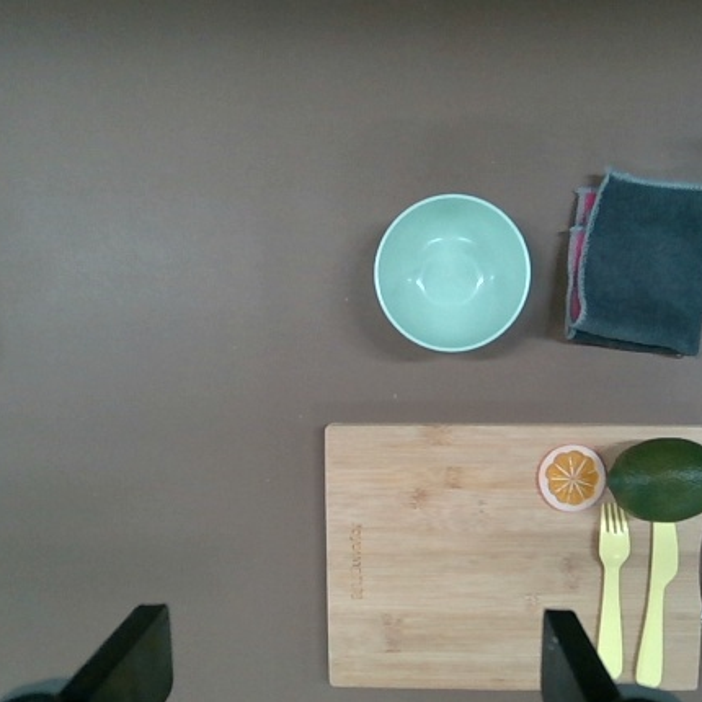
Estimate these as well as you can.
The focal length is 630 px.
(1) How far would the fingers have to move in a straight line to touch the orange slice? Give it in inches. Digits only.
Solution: 15.7
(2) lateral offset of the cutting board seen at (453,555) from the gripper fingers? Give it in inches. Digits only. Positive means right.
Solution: +2.2
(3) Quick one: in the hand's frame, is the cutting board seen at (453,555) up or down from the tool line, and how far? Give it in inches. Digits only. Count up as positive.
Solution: -4.9
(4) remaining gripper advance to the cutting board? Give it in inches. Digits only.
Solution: 14.7
